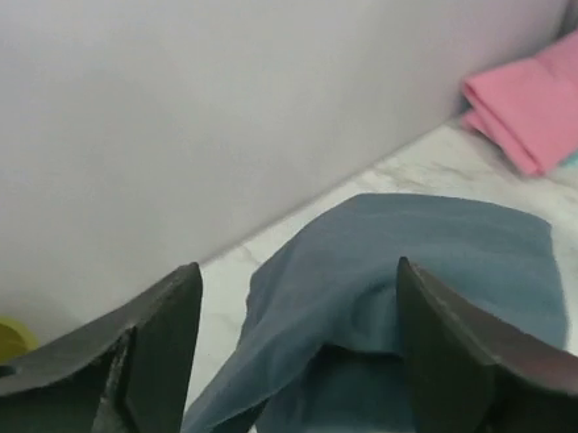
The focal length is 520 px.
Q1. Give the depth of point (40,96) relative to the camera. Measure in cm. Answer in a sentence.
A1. The range from the camera to point (40,96) is 47.3 cm.

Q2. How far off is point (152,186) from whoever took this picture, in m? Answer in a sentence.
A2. In this image, the depth of point (152,186) is roughly 0.617 m.

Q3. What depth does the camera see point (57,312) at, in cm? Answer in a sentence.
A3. From the lens, point (57,312) is about 66.7 cm away.

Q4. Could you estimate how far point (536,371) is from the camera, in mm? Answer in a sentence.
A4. The camera sees point (536,371) at a depth of 73 mm.

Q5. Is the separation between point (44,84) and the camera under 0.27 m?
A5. nope

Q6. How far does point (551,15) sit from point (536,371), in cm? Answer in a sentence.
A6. The distance from point (536,371) to point (551,15) is 95.0 cm.

